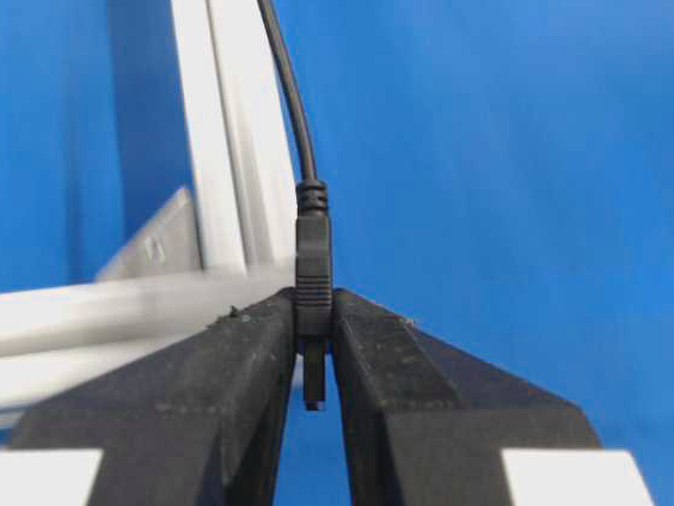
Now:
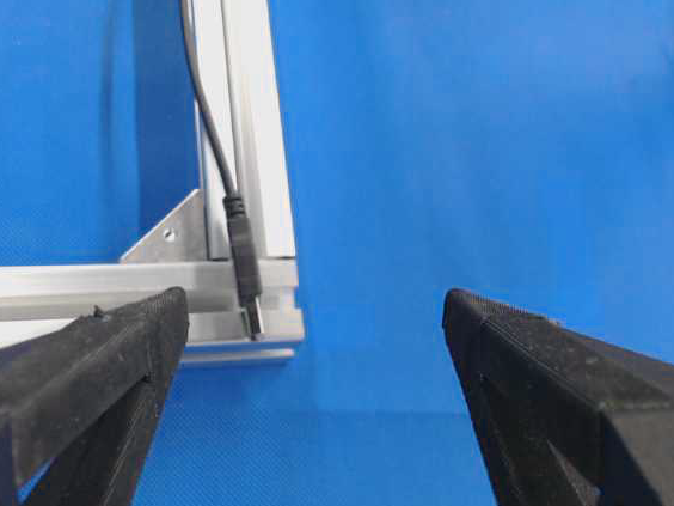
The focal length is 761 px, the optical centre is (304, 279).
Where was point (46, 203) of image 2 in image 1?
[12, 224]
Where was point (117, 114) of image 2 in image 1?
[94, 117]
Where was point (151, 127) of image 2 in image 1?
[134, 130]
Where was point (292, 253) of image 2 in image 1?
hidden
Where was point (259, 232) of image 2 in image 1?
[265, 243]
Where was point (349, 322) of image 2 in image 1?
hidden
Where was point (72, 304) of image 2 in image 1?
[36, 340]
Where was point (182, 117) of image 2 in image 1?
[170, 117]
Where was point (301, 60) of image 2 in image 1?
[306, 45]
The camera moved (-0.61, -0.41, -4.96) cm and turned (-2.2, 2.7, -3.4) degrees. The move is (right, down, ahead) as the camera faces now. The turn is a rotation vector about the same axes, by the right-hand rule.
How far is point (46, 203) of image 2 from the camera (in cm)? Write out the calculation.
Same point in image 1: (12, 224)
Lens distortion: small
With the camera's turn undone = (12, 224) rotated by (2.2, -2.7, 3.4) degrees = (-26, 174)
Parallax in x = -26 - 46 = -72 px
Pixels from centre = -26 - 304 = -330 px
Depth = (focal length * move right - pixels from centre * move ahead) / parallax = (761 * (-0.61) - (-330) * (-4.96)) / (-72) = (-464.21 - 1636.8) / (-72) = -2101.01 / (-72) = 29.2 cm
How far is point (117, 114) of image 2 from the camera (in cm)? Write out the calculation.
Same point in image 1: (94, 117)
Lens distortion: small
With the camera's turn undone = (94, 117) rotated by (2.2, -2.7, 3.4) degrees = (64, 70)
Parallax in x = 64 - 117 = -53 px
Pixels from centre = 64 - 304 = -240 px
Depth = (focal length * move right - pixels from centre * move ahead) / parallax = (761 * (-0.61) - (-240) * (-4.96)) / (-53) = (-464.21 - 1190.4) / (-53) = -1654.61 / (-53) = 31.2 cm
